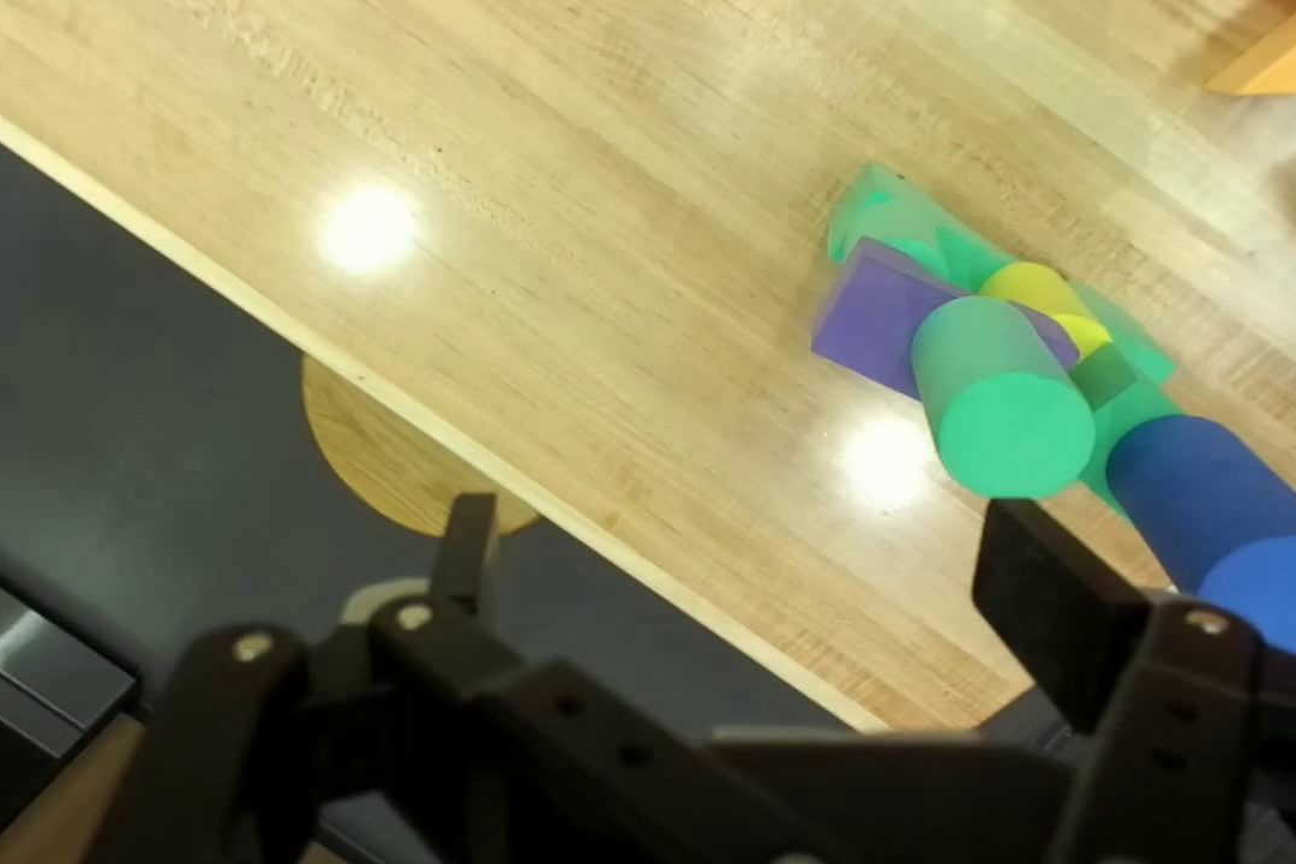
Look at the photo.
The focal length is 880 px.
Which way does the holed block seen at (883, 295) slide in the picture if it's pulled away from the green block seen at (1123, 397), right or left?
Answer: left
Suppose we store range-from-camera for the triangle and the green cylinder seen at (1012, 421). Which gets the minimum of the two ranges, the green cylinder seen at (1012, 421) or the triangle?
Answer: the green cylinder
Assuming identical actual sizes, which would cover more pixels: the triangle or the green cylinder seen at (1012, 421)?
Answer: the green cylinder
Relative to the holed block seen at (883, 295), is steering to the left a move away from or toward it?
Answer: away from
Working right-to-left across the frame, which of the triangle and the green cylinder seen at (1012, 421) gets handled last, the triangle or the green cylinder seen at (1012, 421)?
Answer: the green cylinder
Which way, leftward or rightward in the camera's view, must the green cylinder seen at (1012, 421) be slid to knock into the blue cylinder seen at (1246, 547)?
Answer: rightward
